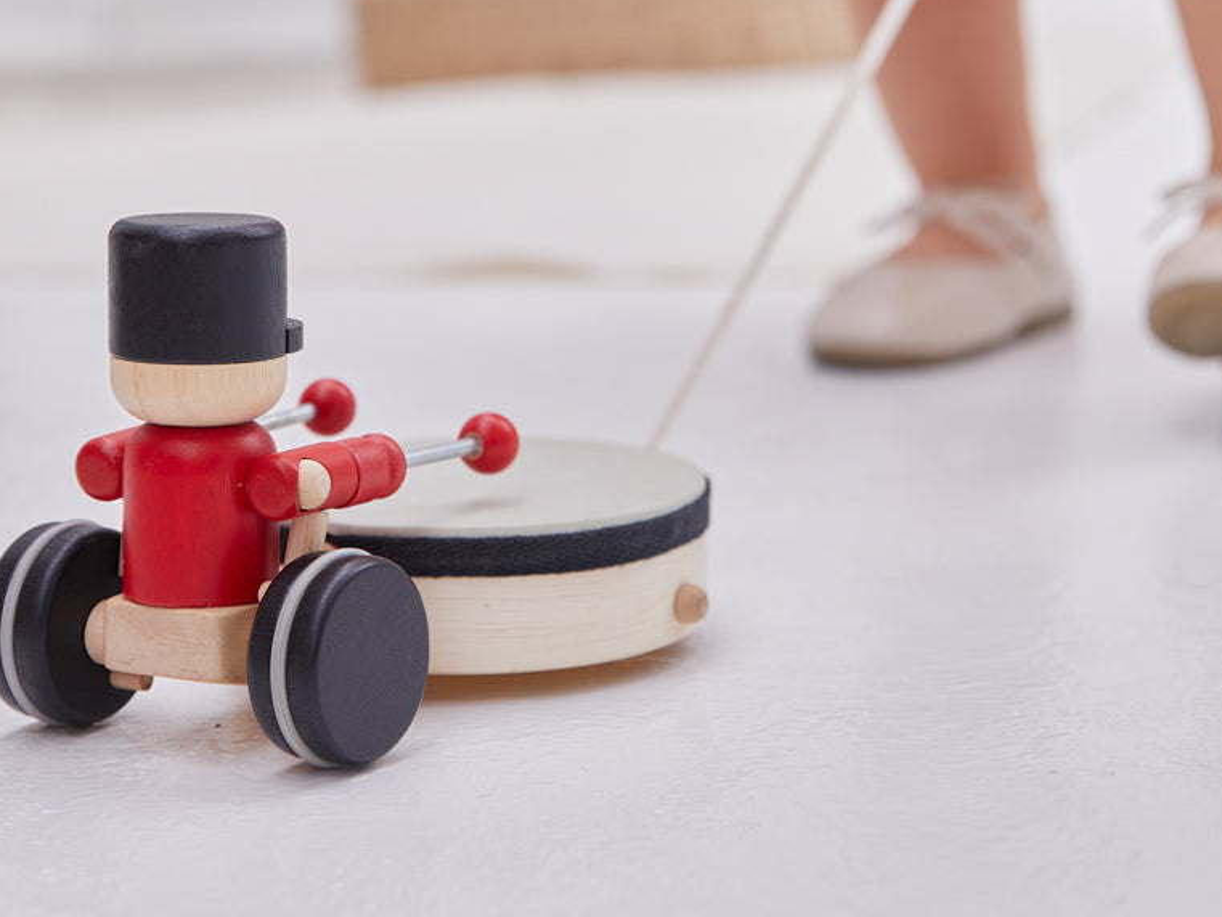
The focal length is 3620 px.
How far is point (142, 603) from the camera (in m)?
0.995
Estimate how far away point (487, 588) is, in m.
1.023
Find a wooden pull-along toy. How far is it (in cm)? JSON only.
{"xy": [395, 524], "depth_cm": 103.0}
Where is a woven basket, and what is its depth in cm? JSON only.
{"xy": [617, 10], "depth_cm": 264.6}
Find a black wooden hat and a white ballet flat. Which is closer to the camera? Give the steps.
Black wooden hat: at (198, 289), depth ≈ 96.8 cm
White ballet flat: at (948, 288), depth ≈ 149.2 cm
Depths: 96.8 < 149.2
Closer: black wooden hat
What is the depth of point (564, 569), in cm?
102.1
